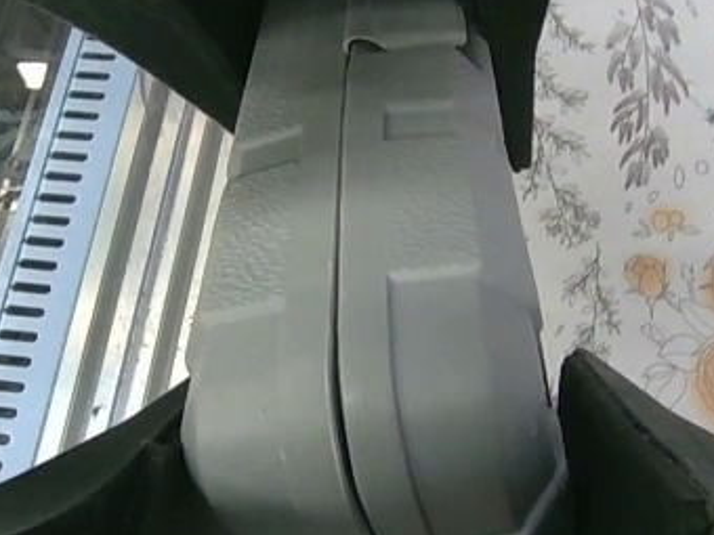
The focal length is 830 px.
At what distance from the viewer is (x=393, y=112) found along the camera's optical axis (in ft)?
0.416

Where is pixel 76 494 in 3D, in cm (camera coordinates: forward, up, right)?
(8.5, -2.3, -2.8)

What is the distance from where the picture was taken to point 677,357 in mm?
324

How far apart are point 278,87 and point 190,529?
72 millimetres

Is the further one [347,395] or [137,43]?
[137,43]

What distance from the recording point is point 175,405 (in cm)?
11.5

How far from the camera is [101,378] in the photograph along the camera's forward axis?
0.351m

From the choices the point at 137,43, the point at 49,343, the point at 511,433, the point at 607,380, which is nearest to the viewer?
the point at 511,433

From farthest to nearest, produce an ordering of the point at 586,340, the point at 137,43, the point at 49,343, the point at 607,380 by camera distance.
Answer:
the point at 49,343
the point at 586,340
the point at 137,43
the point at 607,380

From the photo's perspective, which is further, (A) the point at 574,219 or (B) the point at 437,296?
(A) the point at 574,219

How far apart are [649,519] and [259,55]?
10.0 centimetres

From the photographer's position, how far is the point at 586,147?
14.19 inches

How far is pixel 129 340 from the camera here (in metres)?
0.356

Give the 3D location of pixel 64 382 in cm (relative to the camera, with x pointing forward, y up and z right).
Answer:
(35.2, -4.8, -12.2)

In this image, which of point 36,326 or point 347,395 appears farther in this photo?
point 36,326

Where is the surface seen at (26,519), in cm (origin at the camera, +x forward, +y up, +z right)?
(7.6, -2.3, -3.0)

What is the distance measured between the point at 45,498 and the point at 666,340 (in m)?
0.289

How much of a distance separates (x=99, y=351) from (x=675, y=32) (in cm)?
29.7

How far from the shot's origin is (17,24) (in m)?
0.422

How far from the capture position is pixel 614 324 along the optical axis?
332 mm

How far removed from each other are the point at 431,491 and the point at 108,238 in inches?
11.97

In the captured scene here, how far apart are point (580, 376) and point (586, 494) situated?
0.71 inches

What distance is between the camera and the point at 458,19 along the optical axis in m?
0.140
